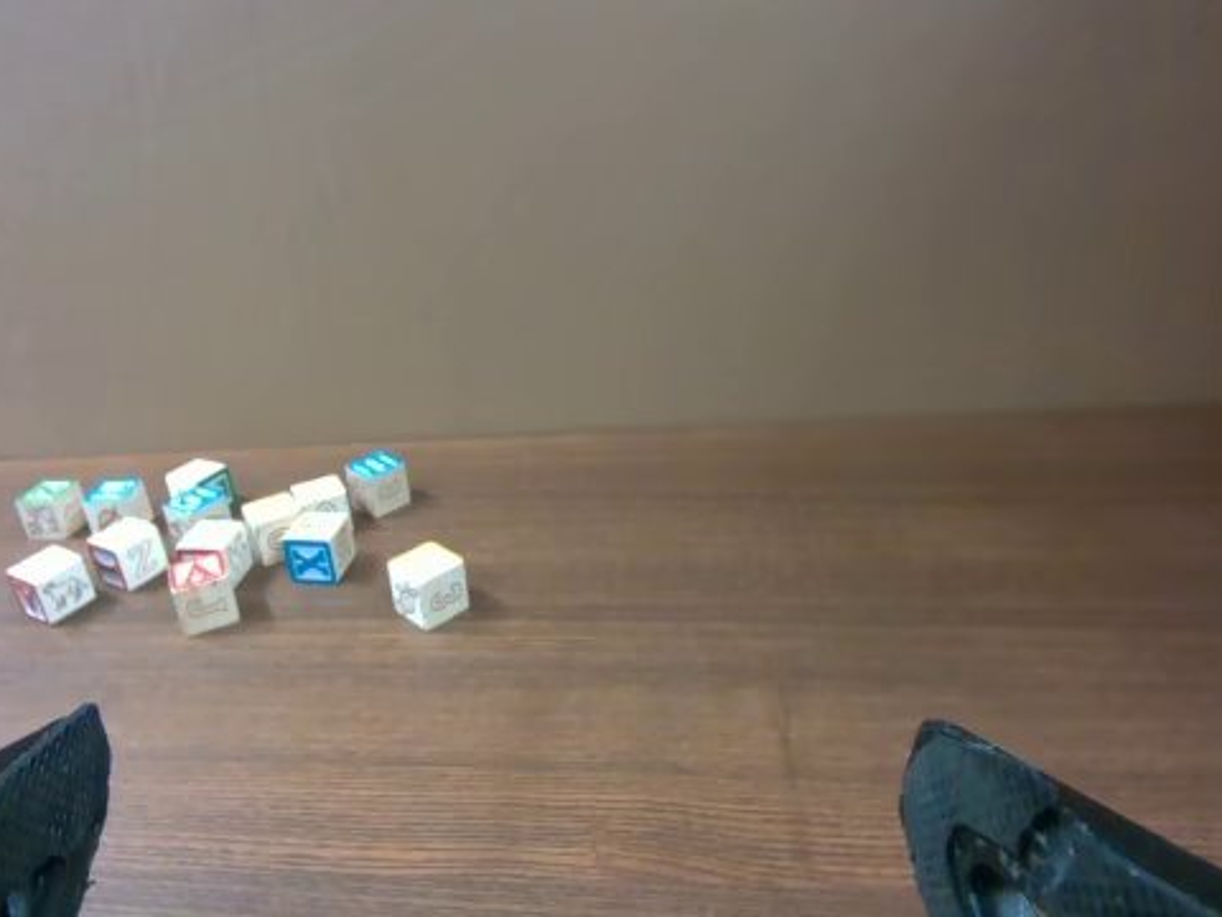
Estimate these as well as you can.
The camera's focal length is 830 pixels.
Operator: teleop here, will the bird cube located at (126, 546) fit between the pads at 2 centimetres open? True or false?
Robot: false
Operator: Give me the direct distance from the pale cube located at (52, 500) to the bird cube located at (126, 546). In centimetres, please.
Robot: The pale cube located at (52, 500) and the bird cube located at (126, 546) are 10.5 centimetres apart.
